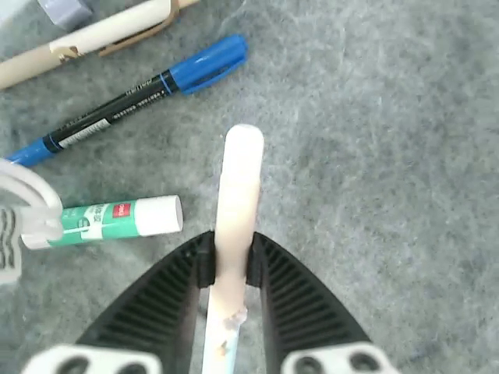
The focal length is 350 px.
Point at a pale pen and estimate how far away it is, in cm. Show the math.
Position in the image: (238, 188)
Edges: (216, 248), (248, 251)
Span in pixels = √((248 - 216)² + (251 - 248)²) = 32 px
True span ≈ 1.2 cm
Depth = focal length × true span / span in pixels = 350 × 1.2 / 32 = 13.1 cm
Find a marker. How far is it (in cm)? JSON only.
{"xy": [133, 97], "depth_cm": 18.5}
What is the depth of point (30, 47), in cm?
18.8
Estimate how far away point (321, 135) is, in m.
0.198
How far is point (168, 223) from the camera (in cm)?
18.9
